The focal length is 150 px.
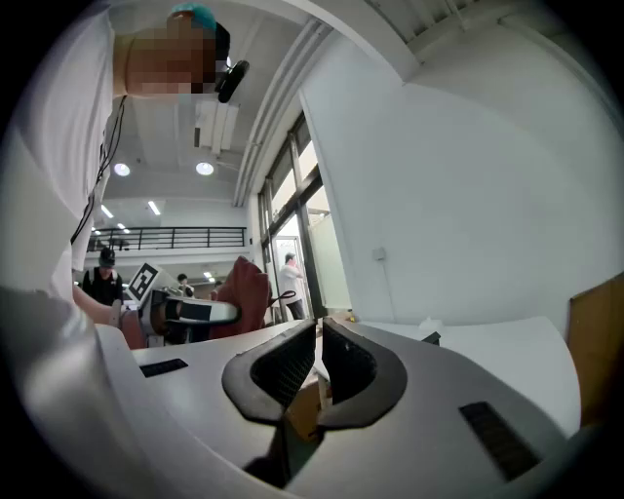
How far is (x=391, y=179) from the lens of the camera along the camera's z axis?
0.894 meters

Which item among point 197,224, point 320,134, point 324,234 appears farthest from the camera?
point 197,224

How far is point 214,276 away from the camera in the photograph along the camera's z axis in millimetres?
4130

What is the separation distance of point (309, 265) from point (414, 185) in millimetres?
1731

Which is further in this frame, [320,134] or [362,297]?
[320,134]

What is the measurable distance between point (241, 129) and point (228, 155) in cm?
103.6

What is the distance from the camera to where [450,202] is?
2.000 ft

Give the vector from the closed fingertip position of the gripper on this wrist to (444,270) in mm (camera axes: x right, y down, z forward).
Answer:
(695, 75, 543)

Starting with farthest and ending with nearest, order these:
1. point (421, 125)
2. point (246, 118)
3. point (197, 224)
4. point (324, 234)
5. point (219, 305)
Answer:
point (197, 224) → point (246, 118) → point (324, 234) → point (421, 125) → point (219, 305)

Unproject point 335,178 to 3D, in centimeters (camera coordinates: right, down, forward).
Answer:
(18.3, -65.9, 134.6)

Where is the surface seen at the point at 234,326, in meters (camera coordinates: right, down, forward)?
(-0.104, 0.100, 0.160)

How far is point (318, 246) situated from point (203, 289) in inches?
162.05

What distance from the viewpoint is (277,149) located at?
3.515m

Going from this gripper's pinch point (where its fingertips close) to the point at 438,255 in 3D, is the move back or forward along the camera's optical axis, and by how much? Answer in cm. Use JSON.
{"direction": "forward", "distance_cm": 57.2}

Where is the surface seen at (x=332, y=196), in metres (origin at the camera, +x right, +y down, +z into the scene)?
(0.154, -0.488, 1.376)

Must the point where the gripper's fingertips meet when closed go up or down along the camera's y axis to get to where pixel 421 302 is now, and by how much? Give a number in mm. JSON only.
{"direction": "down", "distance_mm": 281}

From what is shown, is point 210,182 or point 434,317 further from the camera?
point 210,182

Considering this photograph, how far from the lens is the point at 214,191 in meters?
4.375

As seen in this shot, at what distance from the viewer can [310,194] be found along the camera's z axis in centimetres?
230.0

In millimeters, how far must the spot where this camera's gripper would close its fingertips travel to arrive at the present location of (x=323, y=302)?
2101

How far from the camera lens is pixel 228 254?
4402 mm

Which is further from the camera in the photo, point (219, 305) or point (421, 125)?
point (421, 125)

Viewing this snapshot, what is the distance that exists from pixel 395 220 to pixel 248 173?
4678mm

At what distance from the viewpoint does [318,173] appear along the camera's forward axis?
6.440ft

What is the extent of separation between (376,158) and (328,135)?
2.617ft

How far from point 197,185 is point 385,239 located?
586.7 cm

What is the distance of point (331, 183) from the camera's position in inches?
54.66
